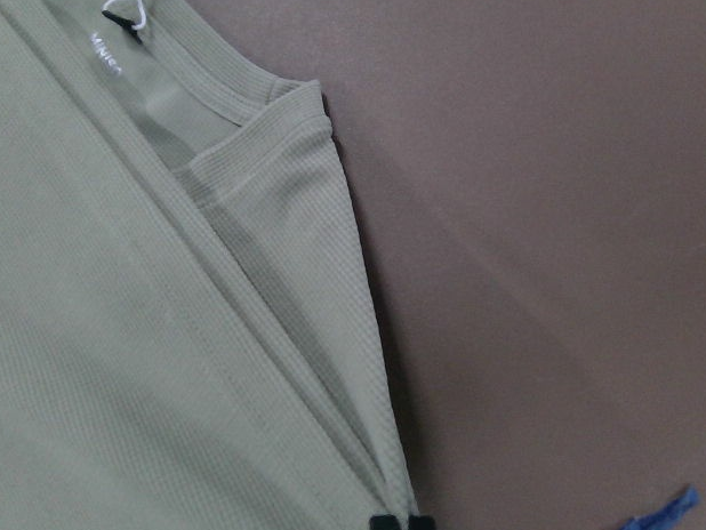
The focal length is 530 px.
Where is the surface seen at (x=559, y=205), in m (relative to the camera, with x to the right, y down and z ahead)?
(0.077, -0.022, 0.196)

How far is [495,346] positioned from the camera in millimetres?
194

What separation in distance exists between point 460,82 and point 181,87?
4.67 inches

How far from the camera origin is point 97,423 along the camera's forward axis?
208 mm

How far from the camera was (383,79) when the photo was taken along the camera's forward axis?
213 millimetres

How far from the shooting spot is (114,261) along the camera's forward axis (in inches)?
8.69

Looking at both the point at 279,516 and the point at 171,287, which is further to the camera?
the point at 171,287

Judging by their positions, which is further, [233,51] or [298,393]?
[233,51]

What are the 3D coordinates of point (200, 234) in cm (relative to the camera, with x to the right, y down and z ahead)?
(-6.2, -1.2, 21.5)

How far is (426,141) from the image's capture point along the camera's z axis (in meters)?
0.207

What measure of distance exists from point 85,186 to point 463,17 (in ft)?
0.567

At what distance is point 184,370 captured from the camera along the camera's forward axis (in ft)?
0.681

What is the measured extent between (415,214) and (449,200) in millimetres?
14

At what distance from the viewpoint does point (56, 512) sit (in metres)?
0.212

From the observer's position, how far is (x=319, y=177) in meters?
0.210

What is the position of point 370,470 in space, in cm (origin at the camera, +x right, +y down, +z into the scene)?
(0.6, 6.8, 17.7)

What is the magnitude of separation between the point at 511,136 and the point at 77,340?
194 mm

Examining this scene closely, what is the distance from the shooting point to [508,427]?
0.625 feet

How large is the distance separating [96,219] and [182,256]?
0.045m

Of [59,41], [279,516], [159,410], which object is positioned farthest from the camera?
[59,41]

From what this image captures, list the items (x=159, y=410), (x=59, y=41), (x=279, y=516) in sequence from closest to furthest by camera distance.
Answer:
(x=279, y=516), (x=159, y=410), (x=59, y=41)

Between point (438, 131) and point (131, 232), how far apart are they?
131 mm
